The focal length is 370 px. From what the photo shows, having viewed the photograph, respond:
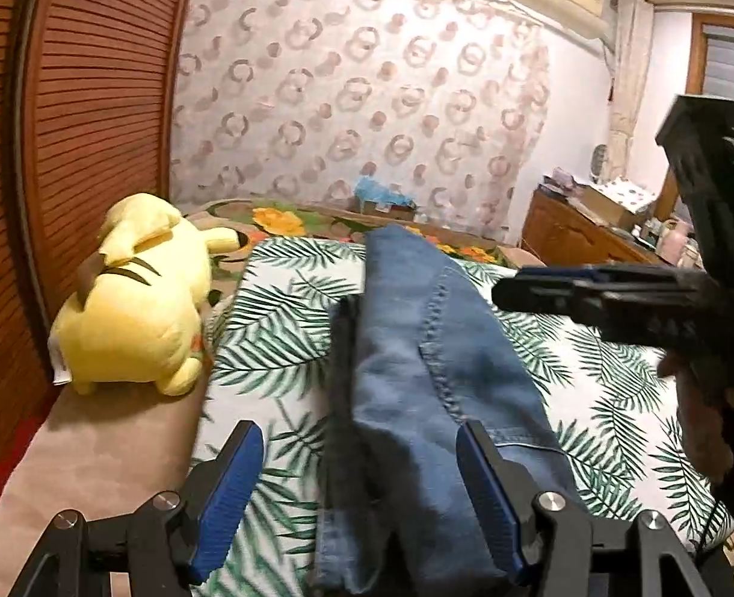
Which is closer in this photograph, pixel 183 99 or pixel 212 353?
pixel 212 353

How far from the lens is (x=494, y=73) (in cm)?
175.8

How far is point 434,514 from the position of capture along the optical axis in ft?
0.370

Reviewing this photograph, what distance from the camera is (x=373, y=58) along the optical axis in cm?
169.0

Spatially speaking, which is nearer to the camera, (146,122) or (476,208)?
(146,122)

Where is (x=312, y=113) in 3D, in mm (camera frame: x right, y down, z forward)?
(-281, -991, 1801)

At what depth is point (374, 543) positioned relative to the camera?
145 millimetres

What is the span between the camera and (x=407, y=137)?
1.936 metres

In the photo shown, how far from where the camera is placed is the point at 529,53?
5.543 ft

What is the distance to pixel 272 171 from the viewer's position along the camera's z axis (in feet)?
6.303

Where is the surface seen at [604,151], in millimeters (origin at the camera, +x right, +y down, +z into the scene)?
(1476, -959, 1859)

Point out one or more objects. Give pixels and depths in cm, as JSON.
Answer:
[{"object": "palm-leaf sheet", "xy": [272, 342], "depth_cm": 29.2}, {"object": "slatted wooden doors", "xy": [86, 112], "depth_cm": 51.3}, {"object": "yellow plush toy", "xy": [139, 306], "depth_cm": 41.0}, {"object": "wooden dresser", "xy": [585, 232], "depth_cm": 171.2}]

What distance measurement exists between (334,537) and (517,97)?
230.7cm

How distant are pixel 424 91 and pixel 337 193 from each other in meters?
0.769

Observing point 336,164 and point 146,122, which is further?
point 336,164

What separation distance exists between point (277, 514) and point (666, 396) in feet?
1.465

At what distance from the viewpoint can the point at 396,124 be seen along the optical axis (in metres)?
1.894

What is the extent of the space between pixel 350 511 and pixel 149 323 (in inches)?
14.58
